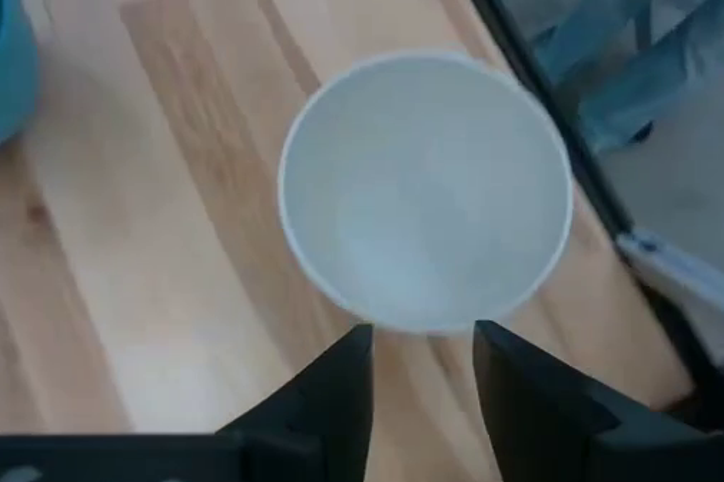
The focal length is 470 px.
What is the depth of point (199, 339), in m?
0.280
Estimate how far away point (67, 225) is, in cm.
28.6
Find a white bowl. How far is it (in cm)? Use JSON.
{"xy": [427, 186], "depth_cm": 30.9}
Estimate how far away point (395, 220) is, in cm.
30.3
